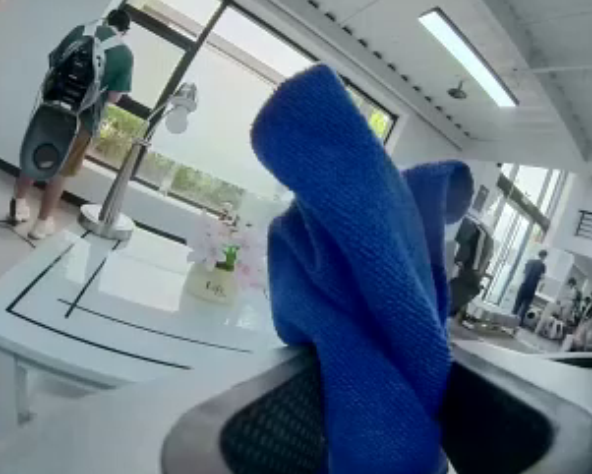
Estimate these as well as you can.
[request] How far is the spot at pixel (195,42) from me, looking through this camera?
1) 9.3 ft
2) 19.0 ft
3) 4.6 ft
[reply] 1) 9.3 ft
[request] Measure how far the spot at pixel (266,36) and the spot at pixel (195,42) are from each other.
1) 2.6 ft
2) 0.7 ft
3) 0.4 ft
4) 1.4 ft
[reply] 1) 2.6 ft
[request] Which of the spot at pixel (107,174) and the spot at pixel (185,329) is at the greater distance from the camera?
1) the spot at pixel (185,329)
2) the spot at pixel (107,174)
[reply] 2) the spot at pixel (107,174)
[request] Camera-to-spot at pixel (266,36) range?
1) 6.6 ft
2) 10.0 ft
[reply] 2) 10.0 ft
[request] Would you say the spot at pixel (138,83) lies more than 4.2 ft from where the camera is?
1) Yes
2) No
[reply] 1) Yes
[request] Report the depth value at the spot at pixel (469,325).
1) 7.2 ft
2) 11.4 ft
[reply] 2) 11.4 ft
